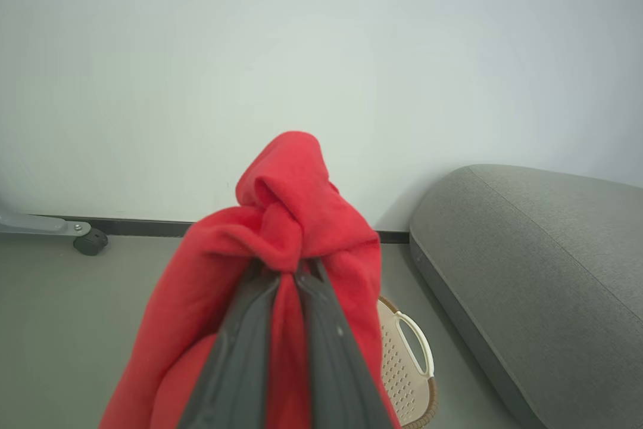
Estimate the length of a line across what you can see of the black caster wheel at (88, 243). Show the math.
True size ≈ 6.4 cm
Endpoints: (80, 252), (101, 231)
Size in pixels = sqrt((101 - 80)^2 + (252 - 231)^2) = 30 px
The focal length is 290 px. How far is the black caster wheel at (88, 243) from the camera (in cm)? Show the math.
Depth = focal length * true size / size in pixels = 290 * 6.4 / 30 = 61.9 cm
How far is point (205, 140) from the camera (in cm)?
58.8
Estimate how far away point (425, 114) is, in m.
0.63
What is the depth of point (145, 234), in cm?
70.8
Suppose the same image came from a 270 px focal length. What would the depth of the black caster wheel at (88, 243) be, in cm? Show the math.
Depth = focal length * true size / size in pixels = 270 * 6.4 / 30 = 57.6 cm
